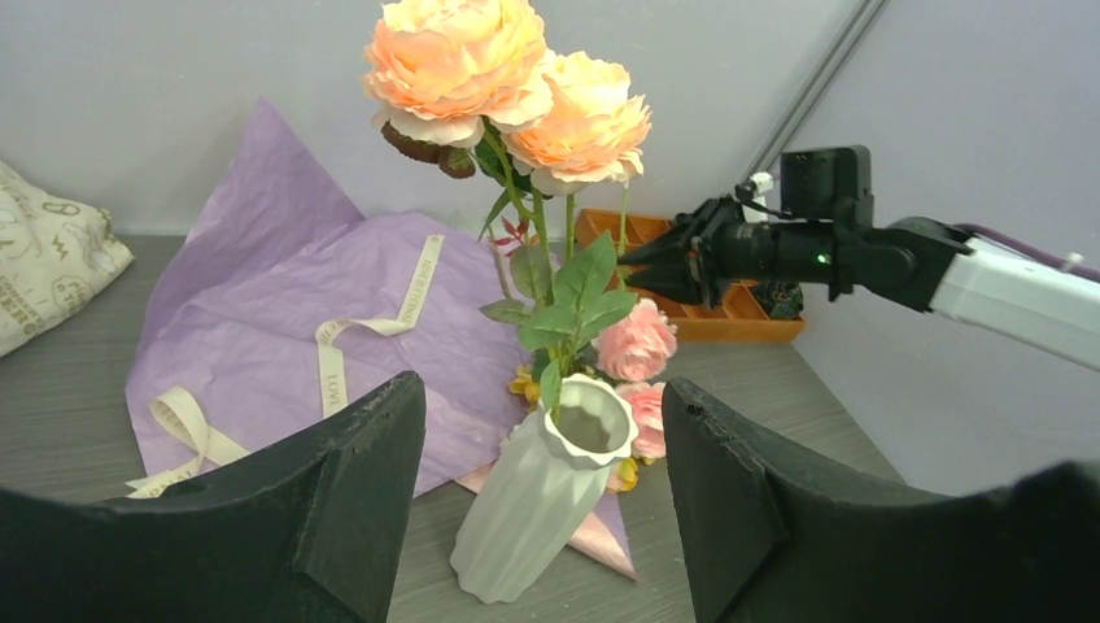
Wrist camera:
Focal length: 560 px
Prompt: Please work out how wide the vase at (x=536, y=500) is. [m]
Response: Roughly 0.07m.

